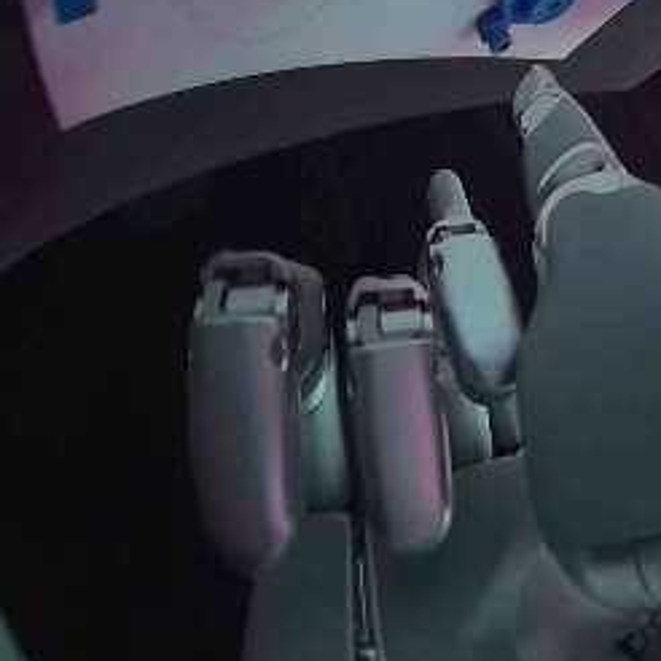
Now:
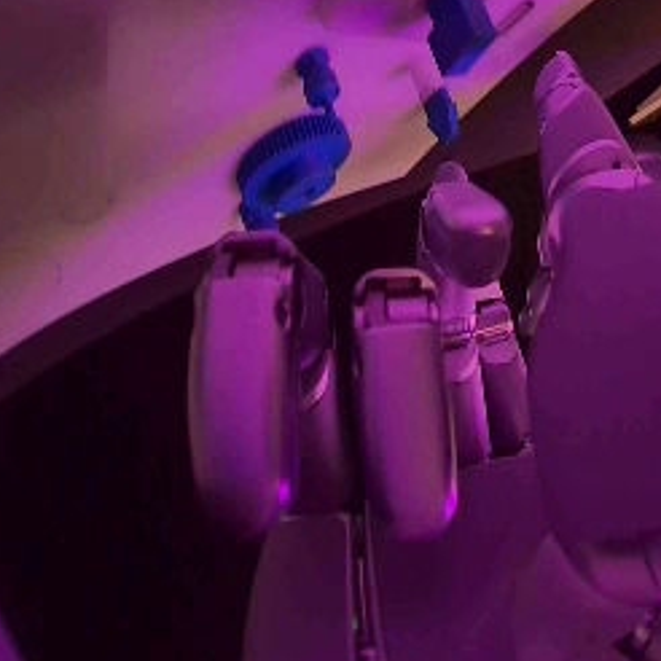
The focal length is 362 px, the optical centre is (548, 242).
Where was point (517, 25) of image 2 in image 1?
out of view
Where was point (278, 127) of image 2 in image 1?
out of view
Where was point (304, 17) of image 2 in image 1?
out of view
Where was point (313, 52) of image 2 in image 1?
out of view
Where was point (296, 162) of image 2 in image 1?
out of view
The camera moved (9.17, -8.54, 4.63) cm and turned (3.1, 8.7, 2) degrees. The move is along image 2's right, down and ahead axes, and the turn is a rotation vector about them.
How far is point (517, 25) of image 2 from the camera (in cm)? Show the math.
Same point in image 1: out of view, so can't triangulate
Depth by eye ~ 17.7 cm
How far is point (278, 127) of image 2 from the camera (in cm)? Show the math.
Same point in image 1: out of view, so can't triangulate
Depth by eye ~ 13.3 cm
